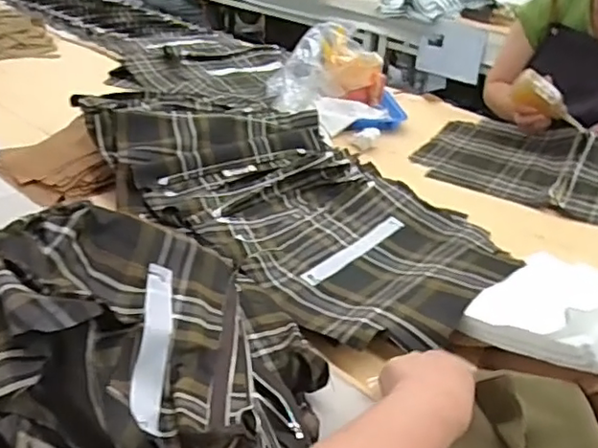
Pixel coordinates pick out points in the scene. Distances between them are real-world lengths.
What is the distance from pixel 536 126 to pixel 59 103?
0.986m

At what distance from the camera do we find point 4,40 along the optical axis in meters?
1.577

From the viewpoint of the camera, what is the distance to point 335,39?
48.02 inches

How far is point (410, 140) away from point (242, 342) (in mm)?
782

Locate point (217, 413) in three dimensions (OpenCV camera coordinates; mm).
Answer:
(-64, 148, 467)

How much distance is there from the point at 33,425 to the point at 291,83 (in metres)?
0.966

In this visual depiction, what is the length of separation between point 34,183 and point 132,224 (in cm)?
45.4

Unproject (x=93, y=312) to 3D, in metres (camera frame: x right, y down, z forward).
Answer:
(-0.136, 0.059, 0.396)

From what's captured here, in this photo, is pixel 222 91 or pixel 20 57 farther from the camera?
pixel 20 57

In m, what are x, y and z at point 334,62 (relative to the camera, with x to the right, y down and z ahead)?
(0.071, -0.320, 1.188)

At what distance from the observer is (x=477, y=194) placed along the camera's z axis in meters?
1.042

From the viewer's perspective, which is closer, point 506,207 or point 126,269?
point 126,269

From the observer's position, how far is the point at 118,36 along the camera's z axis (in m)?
1.773

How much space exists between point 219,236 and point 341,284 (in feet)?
0.581

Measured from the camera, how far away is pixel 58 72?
1.469 meters

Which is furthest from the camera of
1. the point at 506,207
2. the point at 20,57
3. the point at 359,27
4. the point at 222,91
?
the point at 359,27

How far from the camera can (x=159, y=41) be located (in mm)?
1762

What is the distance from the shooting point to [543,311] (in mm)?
615

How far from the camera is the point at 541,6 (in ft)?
4.283

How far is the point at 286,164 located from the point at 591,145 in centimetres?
61.2

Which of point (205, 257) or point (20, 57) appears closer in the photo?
point (205, 257)

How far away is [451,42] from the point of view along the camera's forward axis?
248.8 cm

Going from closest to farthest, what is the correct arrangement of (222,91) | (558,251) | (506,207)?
(558,251) → (506,207) → (222,91)
